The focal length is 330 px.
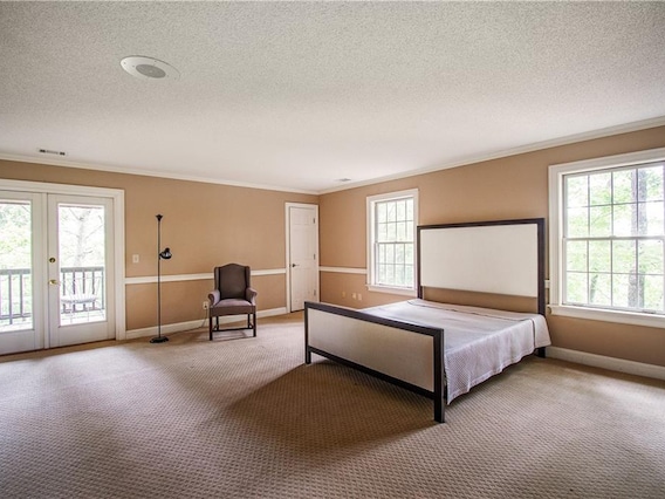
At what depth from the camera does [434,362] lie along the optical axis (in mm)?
2510

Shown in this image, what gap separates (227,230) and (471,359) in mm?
4261

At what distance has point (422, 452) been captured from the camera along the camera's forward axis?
6.97ft

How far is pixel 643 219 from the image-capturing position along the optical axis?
3339mm

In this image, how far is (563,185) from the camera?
3.79 meters

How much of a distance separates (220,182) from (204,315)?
2206 millimetres

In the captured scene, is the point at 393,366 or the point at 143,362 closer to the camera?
the point at 393,366

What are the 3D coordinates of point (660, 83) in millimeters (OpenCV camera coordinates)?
(2355, -1191, 2473)

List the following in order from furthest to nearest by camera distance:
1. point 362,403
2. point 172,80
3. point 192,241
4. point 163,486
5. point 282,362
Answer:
point 192,241 → point 282,362 → point 362,403 → point 172,80 → point 163,486

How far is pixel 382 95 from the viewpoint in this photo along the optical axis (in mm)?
2529

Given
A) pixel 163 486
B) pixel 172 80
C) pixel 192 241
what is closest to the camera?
pixel 163 486

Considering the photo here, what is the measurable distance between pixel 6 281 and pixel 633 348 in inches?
271

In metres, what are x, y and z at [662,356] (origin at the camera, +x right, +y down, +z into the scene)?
(3.07, 1.00, 3.21)

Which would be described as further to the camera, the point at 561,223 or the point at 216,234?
the point at 216,234

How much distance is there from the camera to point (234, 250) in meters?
5.72

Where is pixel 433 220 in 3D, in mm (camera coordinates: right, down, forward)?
(1462, -417, 4896)

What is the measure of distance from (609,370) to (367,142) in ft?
11.1

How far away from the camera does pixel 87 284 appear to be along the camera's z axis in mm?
4418

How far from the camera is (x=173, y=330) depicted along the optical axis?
16.5 feet

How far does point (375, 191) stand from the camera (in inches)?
225

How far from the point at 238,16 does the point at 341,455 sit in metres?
2.52

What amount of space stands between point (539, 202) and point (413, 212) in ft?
5.54

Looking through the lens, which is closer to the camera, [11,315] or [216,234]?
[11,315]
